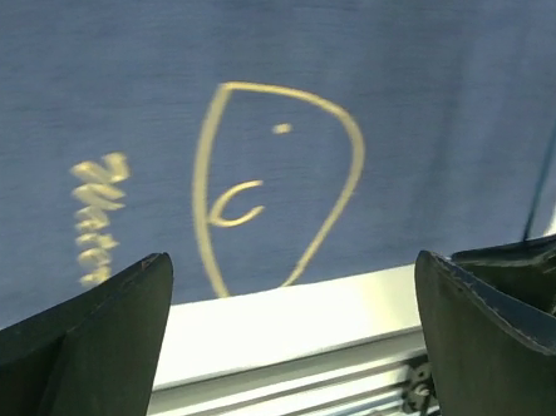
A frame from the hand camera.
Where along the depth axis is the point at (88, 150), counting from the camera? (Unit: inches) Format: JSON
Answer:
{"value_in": 10.6}
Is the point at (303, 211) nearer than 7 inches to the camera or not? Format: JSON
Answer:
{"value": false}
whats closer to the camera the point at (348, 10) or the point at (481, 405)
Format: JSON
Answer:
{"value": "point at (481, 405)"}
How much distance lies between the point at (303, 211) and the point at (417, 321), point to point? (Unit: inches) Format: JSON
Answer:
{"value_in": 7.4}
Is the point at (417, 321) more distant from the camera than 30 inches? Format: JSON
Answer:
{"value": false}
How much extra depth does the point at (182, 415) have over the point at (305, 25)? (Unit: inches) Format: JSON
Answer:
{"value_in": 4.4}
